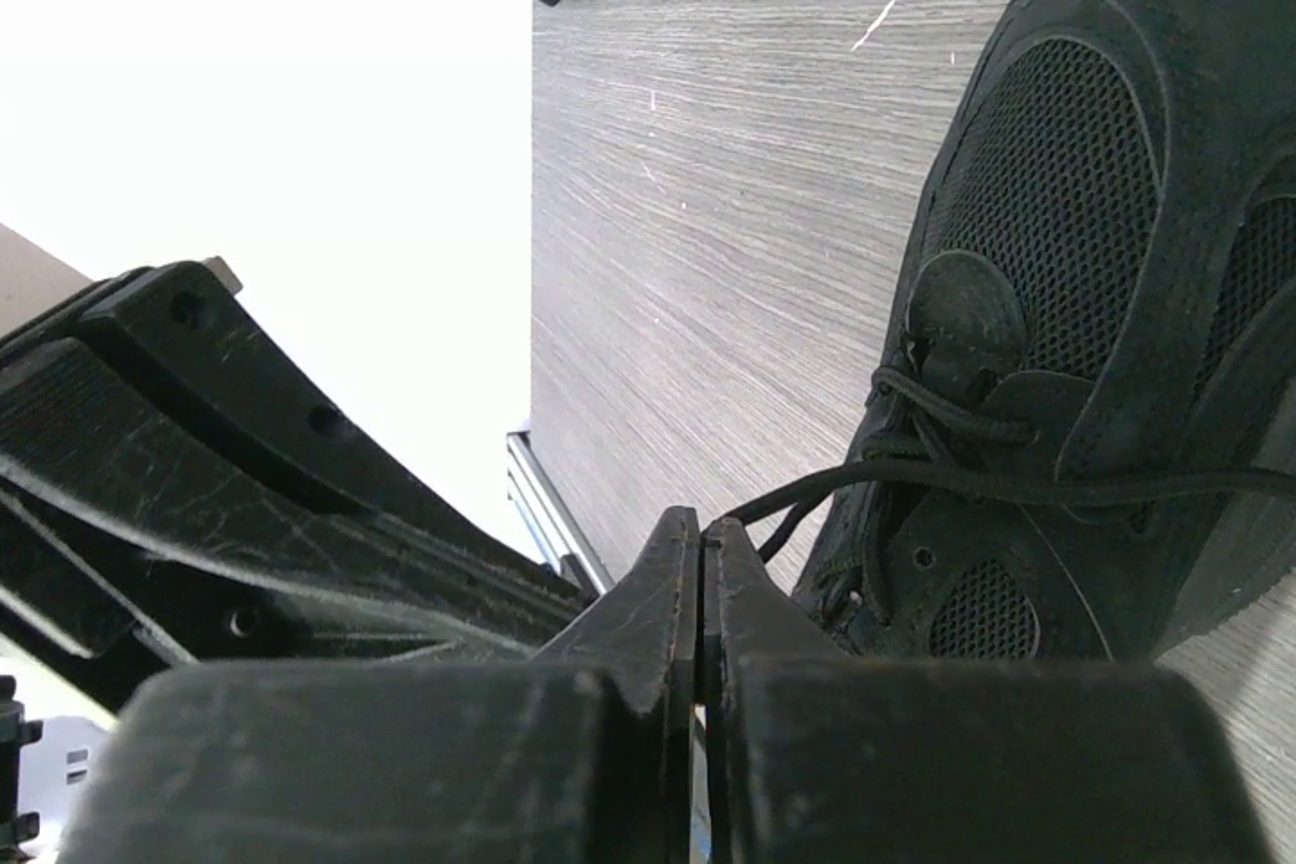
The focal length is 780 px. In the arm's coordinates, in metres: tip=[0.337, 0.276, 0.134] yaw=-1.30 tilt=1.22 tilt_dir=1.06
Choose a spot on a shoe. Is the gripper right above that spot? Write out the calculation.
Shoe: at (1169, 288)
Spot straight below the gripper: (866, 500)
Offset right in the picture: about 0.051 m
Offset up in the picture: about 0.044 m
Picture right, in the arm's axes = (cos(yaw), sin(yaw)) = (cos(-1.30), sin(-1.30)) = (0.267, -0.964)
Picture up, in the arm's axes = (-sin(yaw), cos(yaw)) = (0.964, 0.267)
Move = offset right * picture right + offset up * picture up = 0.051 * (0.267, -0.964) + 0.044 * (0.964, 0.267) = (0.056, -0.037) m
Goal = tip + move = (0.337, 0.276) + (0.056, -0.037) = (0.393, 0.239) m
Distance to move = sqrt(0.056^2 + (-0.037)^2) = 0.067 m
Lined up (within 0.02 m)? 0.067 >= 0.02, so no
